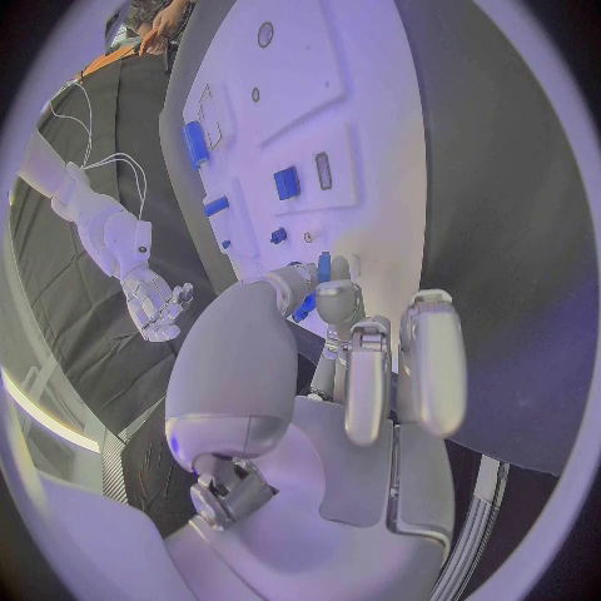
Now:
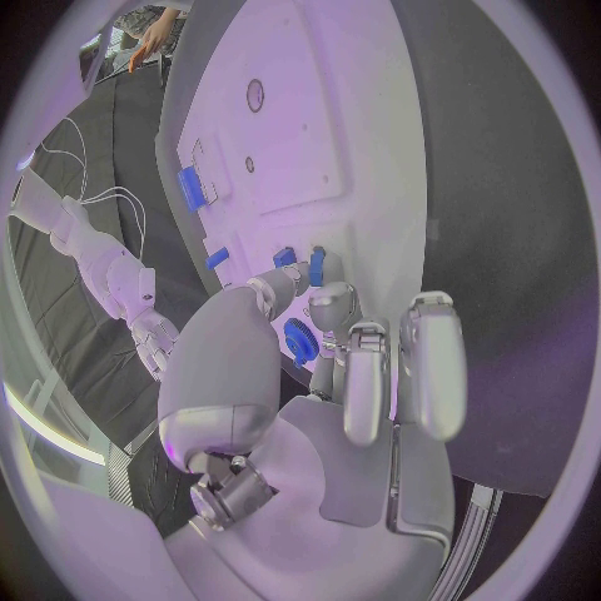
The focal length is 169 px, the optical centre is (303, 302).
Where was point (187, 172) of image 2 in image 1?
[192, 125]
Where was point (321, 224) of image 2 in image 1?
[322, 132]
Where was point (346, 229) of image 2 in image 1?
[347, 130]
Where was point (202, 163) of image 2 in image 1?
[208, 109]
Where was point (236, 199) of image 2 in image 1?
[239, 140]
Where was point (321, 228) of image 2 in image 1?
[322, 135]
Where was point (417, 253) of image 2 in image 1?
[419, 143]
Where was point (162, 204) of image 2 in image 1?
[163, 184]
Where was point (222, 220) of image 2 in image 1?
[223, 170]
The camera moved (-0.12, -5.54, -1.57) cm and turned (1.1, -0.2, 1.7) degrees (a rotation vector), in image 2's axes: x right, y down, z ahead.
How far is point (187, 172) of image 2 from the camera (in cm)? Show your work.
Same point in image 1: (192, 125)
Lens distortion: too large to triangulate
Depth by eye: about 20.4 cm
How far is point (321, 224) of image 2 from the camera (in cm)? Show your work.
Same point in image 1: (322, 132)
Lens distortion: too large to triangulate
Depth by eye: about 12.2 cm
